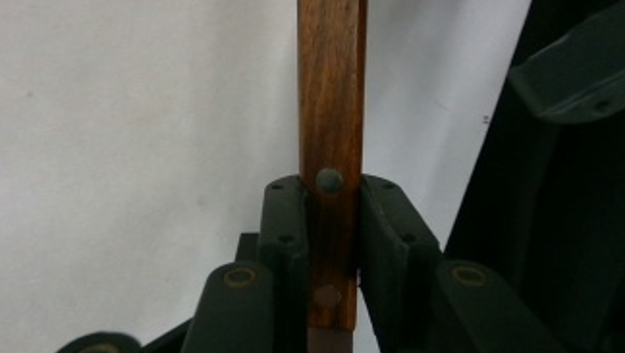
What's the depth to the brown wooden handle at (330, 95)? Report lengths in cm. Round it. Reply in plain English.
The brown wooden handle at (330, 95) is at a depth of 8 cm.
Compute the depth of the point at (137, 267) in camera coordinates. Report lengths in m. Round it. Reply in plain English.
The depth of the point at (137, 267) is 0.12 m.
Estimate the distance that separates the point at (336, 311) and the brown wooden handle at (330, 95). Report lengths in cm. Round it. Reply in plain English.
Going straight from the point at (336, 311) to the brown wooden handle at (330, 95) covers 5 cm.
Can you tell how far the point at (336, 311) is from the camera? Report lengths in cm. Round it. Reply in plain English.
The range from the camera to the point at (336, 311) is 9 cm.
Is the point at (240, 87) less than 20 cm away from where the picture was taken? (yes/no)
Yes
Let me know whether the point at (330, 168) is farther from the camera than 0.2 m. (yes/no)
No
